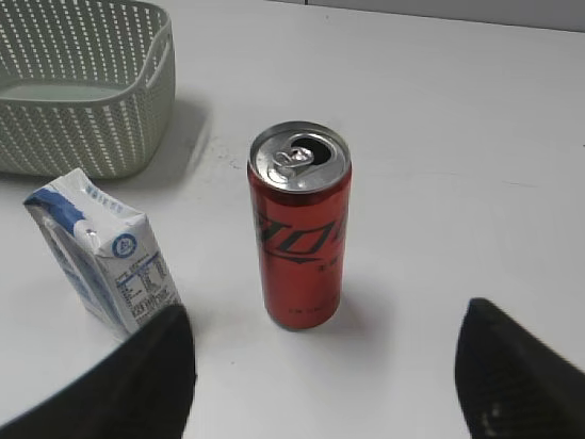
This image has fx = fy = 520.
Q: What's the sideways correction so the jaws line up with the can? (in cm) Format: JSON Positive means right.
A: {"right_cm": -1.2}
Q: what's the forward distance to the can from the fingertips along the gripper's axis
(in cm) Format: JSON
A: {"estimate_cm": 13.8}
